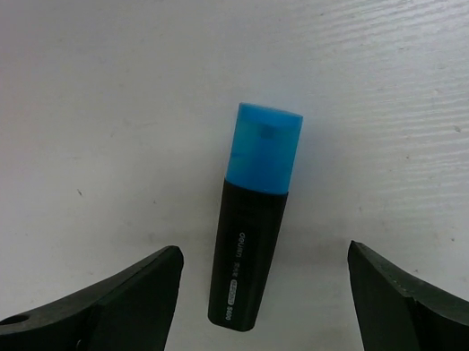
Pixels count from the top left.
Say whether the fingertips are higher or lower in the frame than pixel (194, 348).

Higher

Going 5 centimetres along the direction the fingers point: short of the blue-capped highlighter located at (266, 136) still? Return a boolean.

False

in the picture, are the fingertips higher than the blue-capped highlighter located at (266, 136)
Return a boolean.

False

